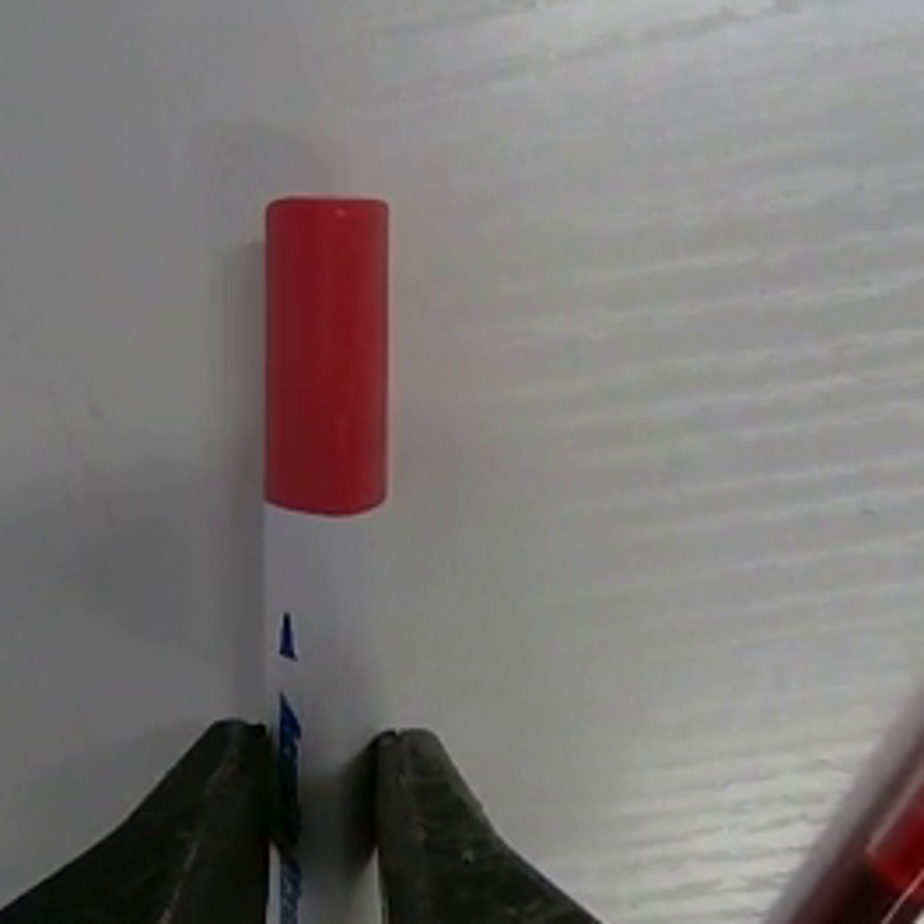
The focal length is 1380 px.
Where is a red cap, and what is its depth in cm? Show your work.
Position in the image: (323, 243)
Edge pixels: (327, 201), (327, 512)
Apparent size = 512 − 201 = 311 px
Real size ≈ 3.0 cm
Distance from the camera = focal length × real size / apparent size = 1380 × 3.0 / 311 = 13.3 cm
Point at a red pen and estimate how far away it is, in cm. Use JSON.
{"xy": [852, 918], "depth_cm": 15.5}
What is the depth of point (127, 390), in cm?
15.1
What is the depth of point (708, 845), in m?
0.160
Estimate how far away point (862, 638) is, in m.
0.153
